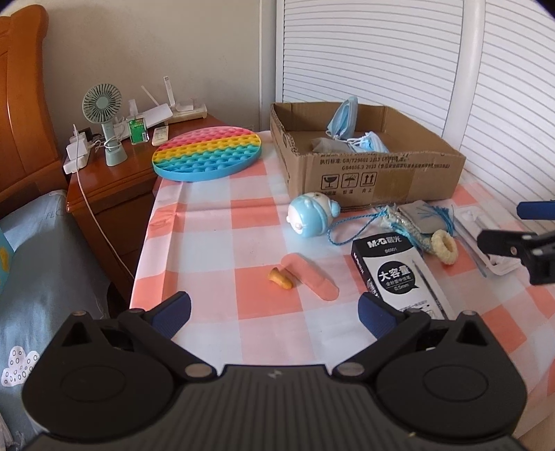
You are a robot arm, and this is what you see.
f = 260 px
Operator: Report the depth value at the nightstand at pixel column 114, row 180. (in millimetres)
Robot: 489 mm
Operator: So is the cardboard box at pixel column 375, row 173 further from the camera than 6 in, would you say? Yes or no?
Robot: yes
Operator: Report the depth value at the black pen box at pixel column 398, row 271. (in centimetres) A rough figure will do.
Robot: 21 cm
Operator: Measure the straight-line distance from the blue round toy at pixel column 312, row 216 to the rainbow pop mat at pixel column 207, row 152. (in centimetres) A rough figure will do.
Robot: 25 cm
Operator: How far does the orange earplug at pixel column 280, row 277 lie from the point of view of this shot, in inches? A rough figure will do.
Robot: 9 in
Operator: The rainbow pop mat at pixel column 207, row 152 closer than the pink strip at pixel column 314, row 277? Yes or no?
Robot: no
